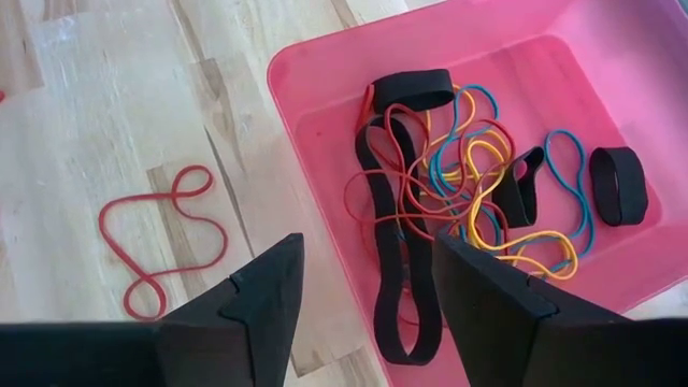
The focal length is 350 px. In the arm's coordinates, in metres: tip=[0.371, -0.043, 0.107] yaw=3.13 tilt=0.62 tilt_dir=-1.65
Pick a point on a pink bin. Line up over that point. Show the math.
Pink bin: pixel (578, 60)
Going straight down, the gripper lands at: (350, 269)
Offset right in the image ≈ 0.187 m
Offset up in the image ≈ 0.165 m
Image right, in the arm's axes = (cos(yaw), sin(yaw)) = (cos(3.13), sin(3.13)) = (-1.000, 0.012)
Image up, in the arm's axes = (-sin(yaw), cos(yaw)) = (-0.012, -1.000)
Move = offset right · image right + offset up · image up = 0.187 · (-1.000, 0.012) + 0.165 · (-0.012, -1.000) = (-0.189, -0.163) m
New position = tip + move = (0.371, -0.043) + (-0.189, -0.163) = (0.182, -0.206) m
Distance to move = √((-0.189)² + (-0.163)²) = 0.250 m
Lined up to begin with (within 0.02 m)? 0.250 ≥ 0.02, so no
